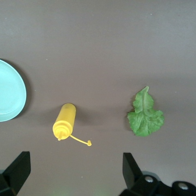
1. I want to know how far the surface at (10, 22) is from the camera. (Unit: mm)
418 millimetres
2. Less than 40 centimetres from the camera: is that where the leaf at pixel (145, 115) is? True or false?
False
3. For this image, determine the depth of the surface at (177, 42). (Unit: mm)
469 millimetres
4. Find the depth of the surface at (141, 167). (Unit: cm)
59.9 centimetres
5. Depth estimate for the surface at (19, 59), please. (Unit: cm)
44.8 centimetres
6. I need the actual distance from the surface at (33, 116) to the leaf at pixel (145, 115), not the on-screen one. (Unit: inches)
14.4 inches
